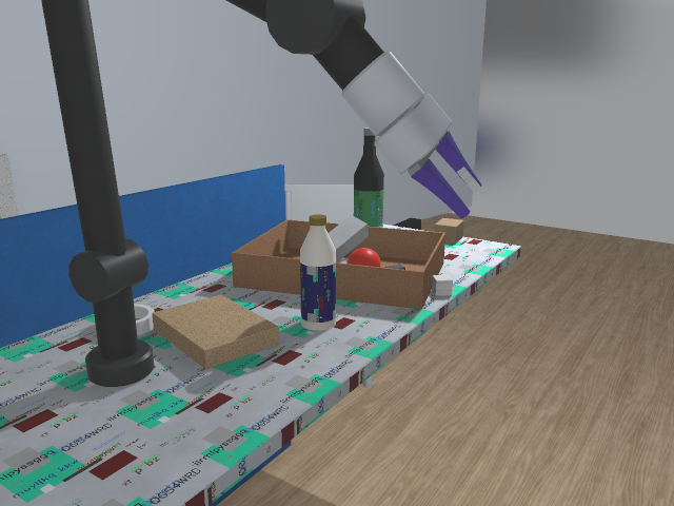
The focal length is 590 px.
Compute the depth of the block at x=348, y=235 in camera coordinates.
129.1 centimetres
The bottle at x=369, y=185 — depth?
145.3 centimetres
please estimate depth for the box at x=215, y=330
95.3 centimetres
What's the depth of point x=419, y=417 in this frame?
241.5 centimetres
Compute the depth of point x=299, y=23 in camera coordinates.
54.5 centimetres
